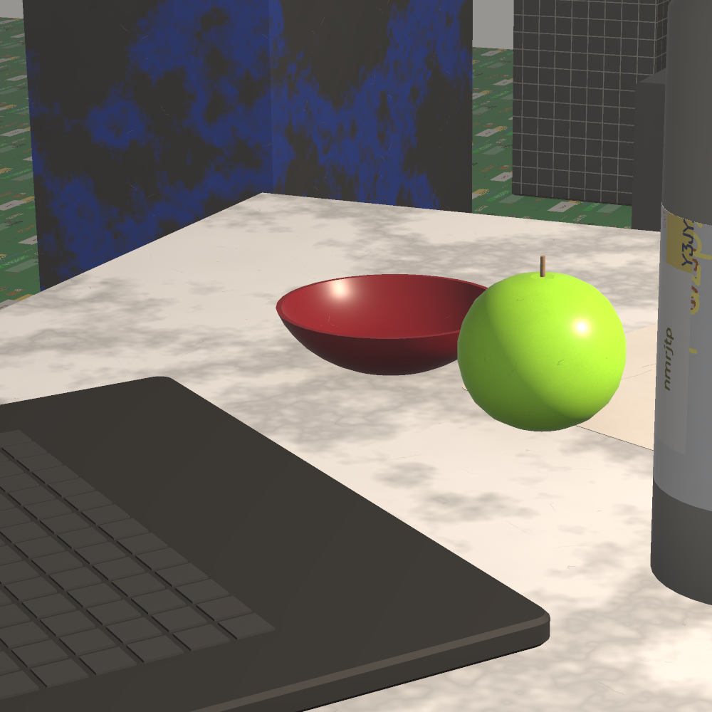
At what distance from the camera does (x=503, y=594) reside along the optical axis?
0.822m

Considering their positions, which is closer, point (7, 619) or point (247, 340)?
point (7, 619)

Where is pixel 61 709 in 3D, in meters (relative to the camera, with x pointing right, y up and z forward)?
(-0.103, -0.124, 0.734)

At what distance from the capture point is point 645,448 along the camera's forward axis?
1.012 meters

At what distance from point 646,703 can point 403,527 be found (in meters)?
0.165

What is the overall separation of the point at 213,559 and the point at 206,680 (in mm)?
110

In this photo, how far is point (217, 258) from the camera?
136.1 cm

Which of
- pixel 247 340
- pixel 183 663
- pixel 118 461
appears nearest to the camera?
pixel 183 663

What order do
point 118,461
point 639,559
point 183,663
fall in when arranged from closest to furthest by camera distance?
point 183,663 < point 639,559 < point 118,461

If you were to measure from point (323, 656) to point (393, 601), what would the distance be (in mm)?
55

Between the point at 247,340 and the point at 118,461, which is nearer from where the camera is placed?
the point at 118,461

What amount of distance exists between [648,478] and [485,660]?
211mm

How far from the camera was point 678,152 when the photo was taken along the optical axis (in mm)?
803

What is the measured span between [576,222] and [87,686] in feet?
10.867

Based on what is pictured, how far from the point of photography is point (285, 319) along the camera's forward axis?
1118 mm

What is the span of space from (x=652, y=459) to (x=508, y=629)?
0.227m

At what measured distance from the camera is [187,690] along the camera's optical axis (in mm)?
747

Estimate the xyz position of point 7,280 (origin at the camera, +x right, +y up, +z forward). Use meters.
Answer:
(-0.607, 0.131, 3.657)

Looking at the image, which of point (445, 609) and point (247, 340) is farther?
point (247, 340)

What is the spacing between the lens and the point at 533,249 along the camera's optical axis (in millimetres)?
1373

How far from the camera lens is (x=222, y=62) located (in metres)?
2.389

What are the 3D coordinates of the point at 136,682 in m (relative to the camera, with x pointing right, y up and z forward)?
(-0.079, -0.117, 0.753)

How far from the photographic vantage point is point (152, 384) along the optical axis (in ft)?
3.536
